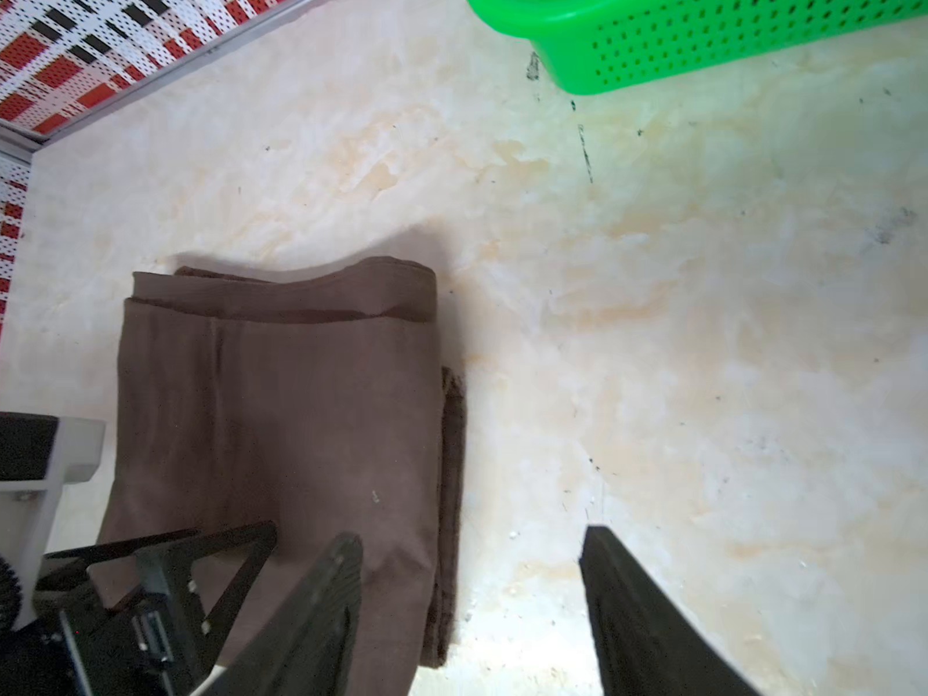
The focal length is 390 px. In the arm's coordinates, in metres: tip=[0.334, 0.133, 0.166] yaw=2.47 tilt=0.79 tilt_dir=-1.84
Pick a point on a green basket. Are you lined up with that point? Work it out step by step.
Green basket: pixel (605, 44)
Where the gripper would land if it went straight down: (564, 496)
Error right in the picture ≈ 0.044 m
Error up in the picture ≈ 0.227 m
Picture right, in the arm's axes = (cos(yaw), sin(yaw)) = (cos(2.47), sin(2.47)) = (-0.783, 0.622)
Picture up, in the arm's axes = (-sin(yaw), cos(yaw)) = (-0.622, -0.783)
Move = error right · picture right + error up · picture up = 0.044 · (-0.783, 0.622) + 0.227 · (-0.622, -0.783) = (-0.176, -0.150) m
Goal = tip + move = (0.334, 0.133) + (-0.176, -0.150) = (0.158, -0.017) m
Distance to move = √((-0.176)² + (-0.150)²) = 0.231 m
Lined up (within 0.02 m)? 0.231 ≥ 0.02, so no
